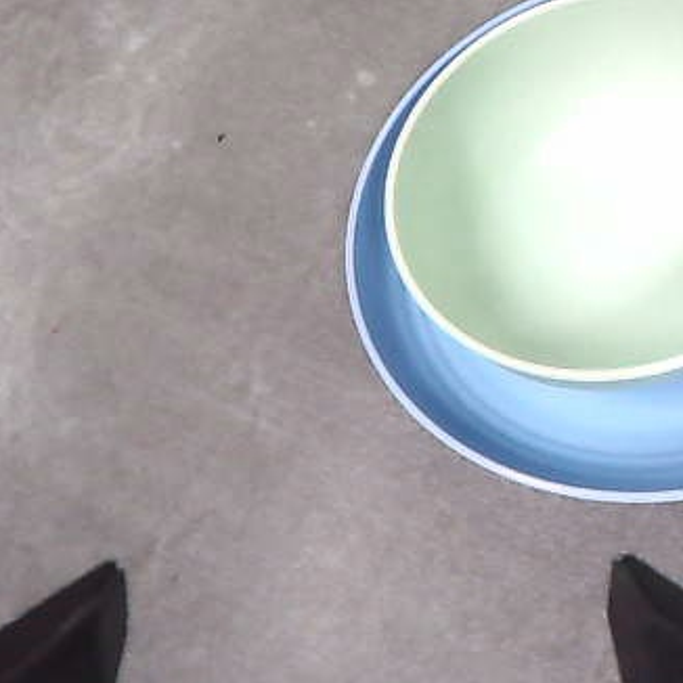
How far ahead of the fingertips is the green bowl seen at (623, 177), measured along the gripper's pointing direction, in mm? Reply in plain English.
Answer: Along the tool axis, the green bowl seen at (623, 177) sits beyond the tool tip by 243 millimeters.
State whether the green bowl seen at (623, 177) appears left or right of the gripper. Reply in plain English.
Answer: The green bowl seen at (623, 177) is positioned to the gripper's right.
